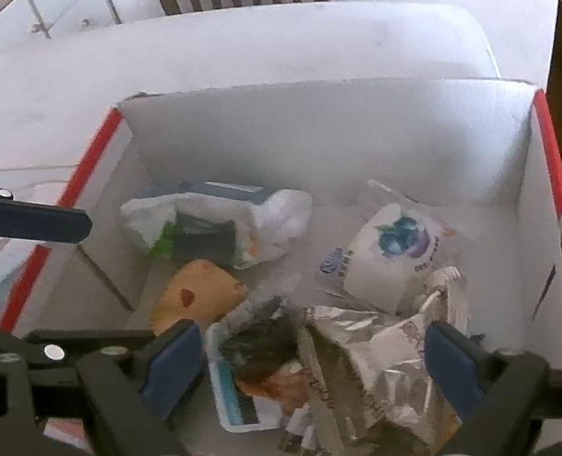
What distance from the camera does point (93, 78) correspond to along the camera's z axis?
546 millimetres

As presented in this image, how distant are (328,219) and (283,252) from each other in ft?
0.15

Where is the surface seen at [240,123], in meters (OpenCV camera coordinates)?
(-0.026, -0.066, 0.295)

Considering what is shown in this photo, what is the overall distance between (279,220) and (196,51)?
1.099 ft

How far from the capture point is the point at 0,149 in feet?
1.64

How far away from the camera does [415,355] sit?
0.20 metres

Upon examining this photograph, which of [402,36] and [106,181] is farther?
[402,36]

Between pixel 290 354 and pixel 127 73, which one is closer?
pixel 290 354

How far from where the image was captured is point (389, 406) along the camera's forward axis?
0.19 m

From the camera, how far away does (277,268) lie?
0.31 meters

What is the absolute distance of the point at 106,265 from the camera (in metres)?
0.29

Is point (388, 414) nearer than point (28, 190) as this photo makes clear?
Yes

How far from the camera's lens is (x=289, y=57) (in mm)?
475

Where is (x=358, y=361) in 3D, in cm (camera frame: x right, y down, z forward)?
(3.4, 6.0, 20.5)

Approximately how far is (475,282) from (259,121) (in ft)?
0.56

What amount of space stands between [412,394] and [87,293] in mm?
191

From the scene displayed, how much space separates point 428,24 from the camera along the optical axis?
1.517 ft
